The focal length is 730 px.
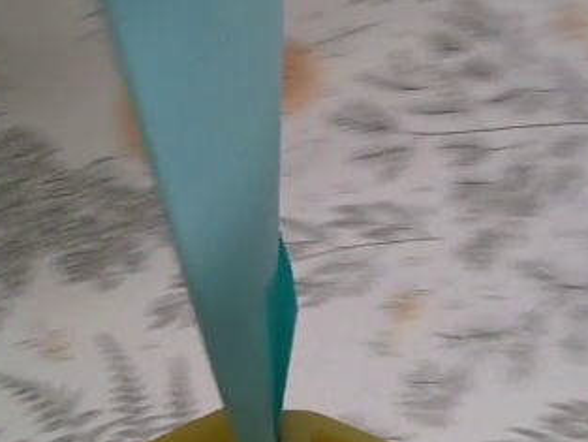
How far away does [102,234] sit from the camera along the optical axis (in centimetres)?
26.4

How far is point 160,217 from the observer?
10.50 inches

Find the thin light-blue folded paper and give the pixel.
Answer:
(183, 8)

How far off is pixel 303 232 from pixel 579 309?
0.11 metres

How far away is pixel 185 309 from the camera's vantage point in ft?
0.88

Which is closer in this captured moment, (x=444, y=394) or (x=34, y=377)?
(x=34, y=377)

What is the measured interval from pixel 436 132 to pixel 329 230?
5.6 cm

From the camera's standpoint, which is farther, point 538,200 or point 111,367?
point 538,200

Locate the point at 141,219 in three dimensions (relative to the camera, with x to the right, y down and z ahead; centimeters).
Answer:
(-5.6, -0.1, 26.6)

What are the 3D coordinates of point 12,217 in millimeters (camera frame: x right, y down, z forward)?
(-102, -1, 260)

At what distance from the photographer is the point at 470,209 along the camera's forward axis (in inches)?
11.15

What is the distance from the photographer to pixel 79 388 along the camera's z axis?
0.859 ft

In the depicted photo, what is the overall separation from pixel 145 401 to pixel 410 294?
105 millimetres

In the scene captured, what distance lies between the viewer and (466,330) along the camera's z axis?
0.28m

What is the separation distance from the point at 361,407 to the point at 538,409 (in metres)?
0.07

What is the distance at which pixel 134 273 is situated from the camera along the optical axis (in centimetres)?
26.5

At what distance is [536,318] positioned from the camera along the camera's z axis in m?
0.29

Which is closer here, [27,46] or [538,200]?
[27,46]
